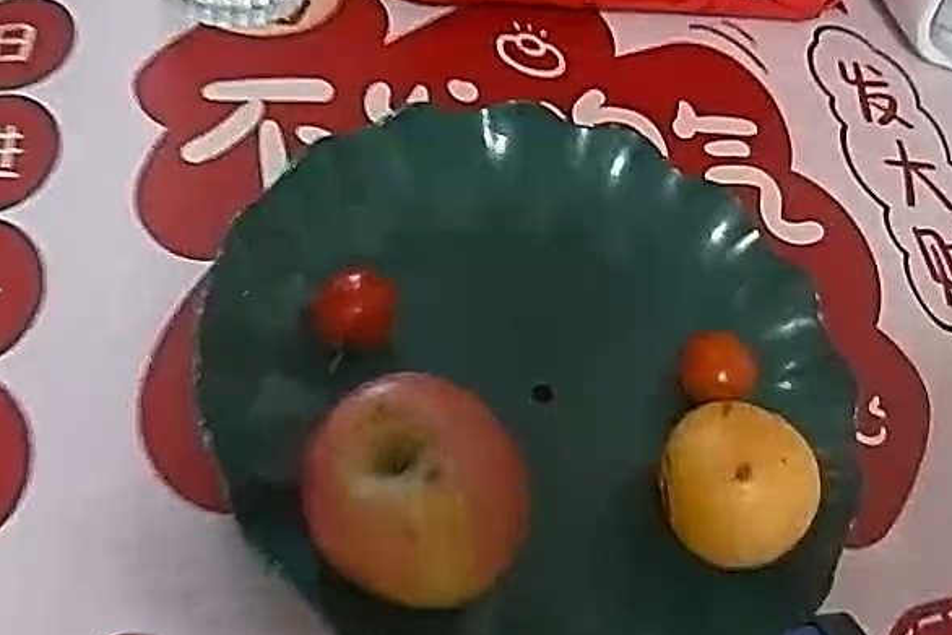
### If this photo were mirrored by mistake, on which side of the cherry tomato seen at [715, 371] would the red apple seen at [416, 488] appear, left or right?
Right

### If I crop a thin strip at a time from the left side, which of the red apple or the cherry tomato seen at [715, 371] stays in the picture longer?
The cherry tomato

